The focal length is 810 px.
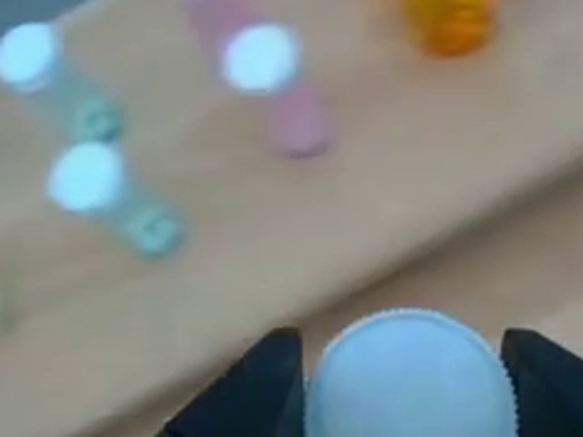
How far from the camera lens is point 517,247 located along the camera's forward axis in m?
0.35

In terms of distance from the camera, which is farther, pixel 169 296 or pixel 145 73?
pixel 145 73

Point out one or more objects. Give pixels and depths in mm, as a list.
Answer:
- bottle (403, 420): 95 mm

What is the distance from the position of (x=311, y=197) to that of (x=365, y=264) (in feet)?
0.12

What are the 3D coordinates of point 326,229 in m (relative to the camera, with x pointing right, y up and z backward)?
(0.015, -0.005, -0.329)

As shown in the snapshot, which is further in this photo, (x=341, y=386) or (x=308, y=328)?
(x=308, y=328)

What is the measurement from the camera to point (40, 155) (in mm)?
378

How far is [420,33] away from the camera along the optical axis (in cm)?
33.8

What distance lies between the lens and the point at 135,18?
1.291ft

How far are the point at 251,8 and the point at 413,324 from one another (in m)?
0.29

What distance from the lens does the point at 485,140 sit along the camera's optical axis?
326 mm

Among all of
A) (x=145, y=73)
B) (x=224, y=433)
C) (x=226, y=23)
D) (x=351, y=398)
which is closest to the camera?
(x=224, y=433)

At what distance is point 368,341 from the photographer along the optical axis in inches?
3.90

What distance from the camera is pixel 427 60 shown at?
0.34m

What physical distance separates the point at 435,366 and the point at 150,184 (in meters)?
0.27

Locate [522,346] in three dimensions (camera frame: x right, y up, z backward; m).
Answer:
(0.029, -0.016, -0.098)

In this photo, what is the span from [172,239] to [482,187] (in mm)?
130

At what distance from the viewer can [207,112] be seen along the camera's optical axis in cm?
36.4
